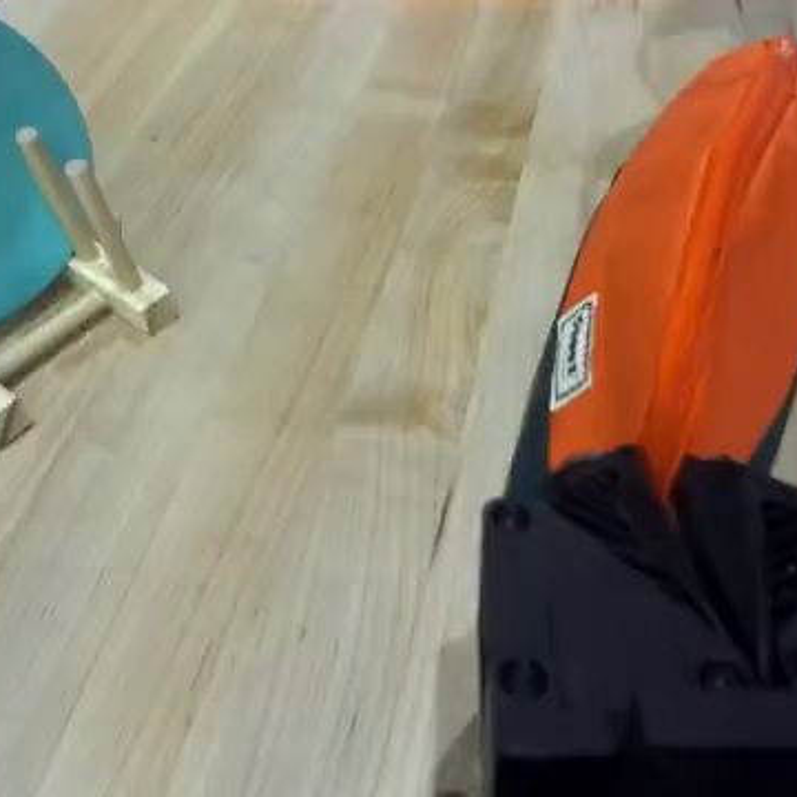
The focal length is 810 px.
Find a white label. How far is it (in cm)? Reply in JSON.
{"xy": [578, 322], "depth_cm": 23.7}
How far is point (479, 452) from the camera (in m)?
0.288
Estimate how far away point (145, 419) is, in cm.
29.2
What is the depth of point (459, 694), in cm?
23.8
